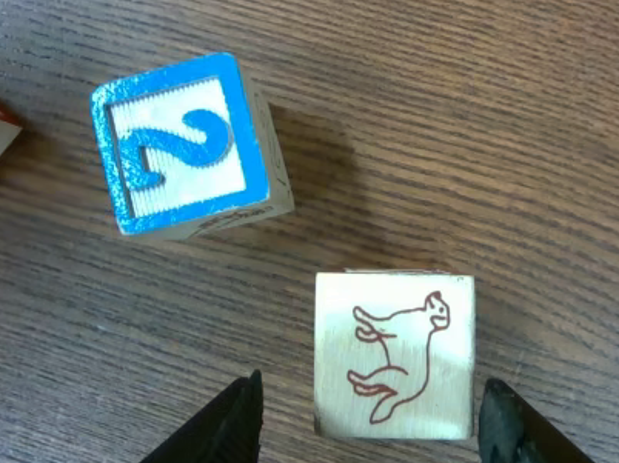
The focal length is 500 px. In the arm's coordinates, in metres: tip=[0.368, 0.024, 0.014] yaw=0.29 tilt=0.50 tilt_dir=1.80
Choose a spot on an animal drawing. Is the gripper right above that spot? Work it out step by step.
Animal drawing: pixel (398, 382)
Spot straight below the gripper: (369, 403)
Gap right in the image ≈ 0.005 m
Gap up in the image ≈ 0.005 m
Image right, in the arm's axes = (cos(yaw), sin(yaw)) = (cos(0.29), sin(0.29)) = (0.958, 0.286)
Image up, in the arm's axes = (-sin(yaw), cos(yaw)) = (-0.286, 0.958)
Move = gap right × image right + gap up × image up = 0.005 × (0.958, 0.286) + 0.005 × (-0.286, 0.958) = (0.003, 0.006) m
Goal = tip + move = (0.368, 0.024) + (0.003, 0.006) = (0.371, 0.030) m
Length of the move = √(0.003² + 0.006²) = 0.007 m
Lined up (within 0.02 m)? 0.007 < 0.02, so yes
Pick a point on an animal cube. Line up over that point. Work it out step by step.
Animal cube: pixel (394, 316)
Spot straight below the gripper: (369, 403)
Gap right in the image ≈ 0.004 m
Gap up in the image ≈ 0.017 m
Image right, in the arm's axes = (cos(yaw), sin(yaw)) = (cos(0.29), sin(0.29)) = (0.958, 0.286)
Image up, in the arm's axes = (-sin(yaw), cos(yaw)) = (-0.286, 0.958)
Move = gap right × image right + gap up × image up = 0.004 × (0.958, 0.286) + 0.017 × (-0.286, 0.958) = (-0.001, 0.017) m
Goal = tip + move = (0.368, 0.024) + (-0.001, 0.017) = (0.367, 0.041) m
Length of the move = √((-0.001)² + 0.017²) = 0.017 m
Lined up before moving (within 0.02 m)? 0.017 < 0.02, so yes
